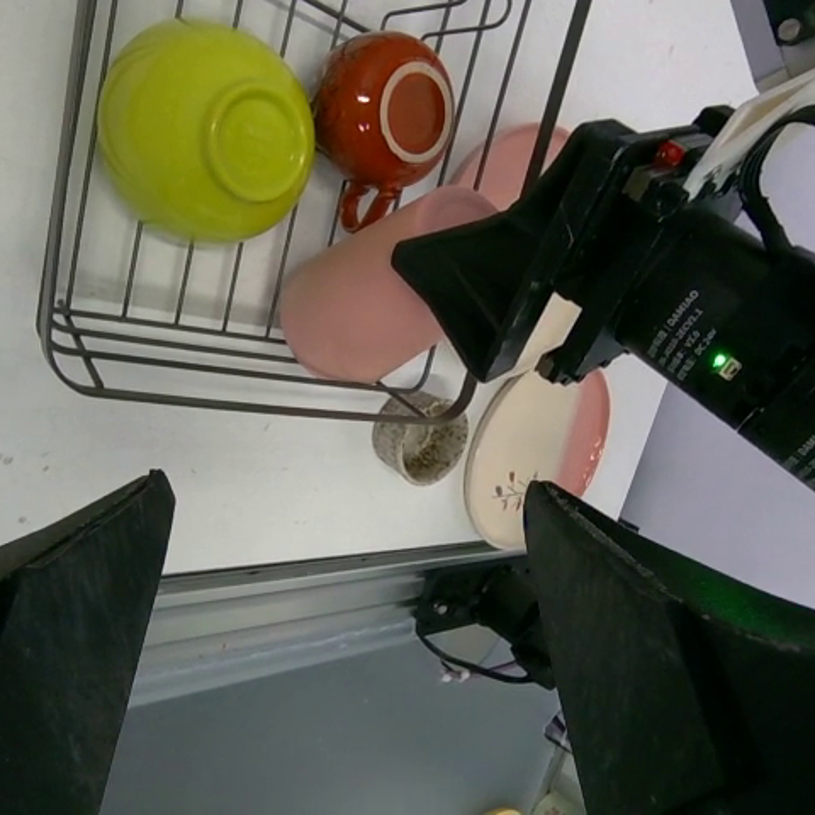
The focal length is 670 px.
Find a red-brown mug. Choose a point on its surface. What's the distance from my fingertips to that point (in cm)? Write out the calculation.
Where the fingertips would meet: at (346, 491), depth ≈ 14.9 cm
Red-brown mug: at (384, 101), depth ≈ 34.3 cm
Forward = object depth − fingertip depth = 34.3 − 14.9 = 19.4 cm
Right of the fingertips ≈ 1.2 cm
Down from the fingertips ≈ -17.9 cm
Distance = √(forward² + right² + down²) = √(19.4² + 1.2² + (-17.9)²) = 26.4 cm
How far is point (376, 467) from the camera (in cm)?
54.6
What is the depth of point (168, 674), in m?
0.481
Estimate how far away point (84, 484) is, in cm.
39.8
